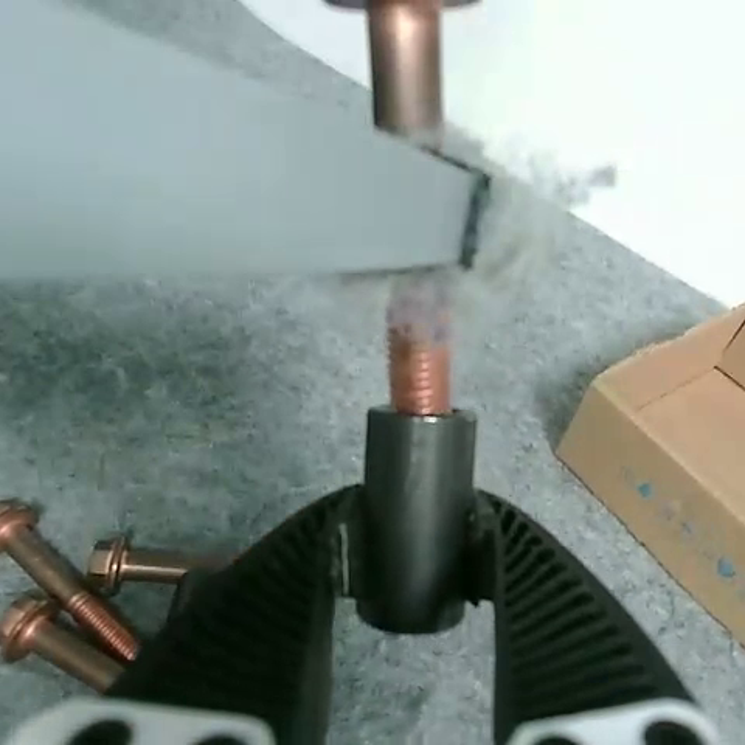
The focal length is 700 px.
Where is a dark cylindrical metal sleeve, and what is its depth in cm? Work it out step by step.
Pixel: (419, 497)
Edges: (403, 631), (423, 417)
Apparent span = sqrt((423 - 403)^2 + (631 - 417)^2) = 215 px
Actual span ≈ 3.5 cm
Distance from the camera = focal length * actual span / apparent span = 700 * 3.5 / 215 = 11.4 cm
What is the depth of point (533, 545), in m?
0.11
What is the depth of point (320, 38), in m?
0.62
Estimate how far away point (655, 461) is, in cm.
28.9
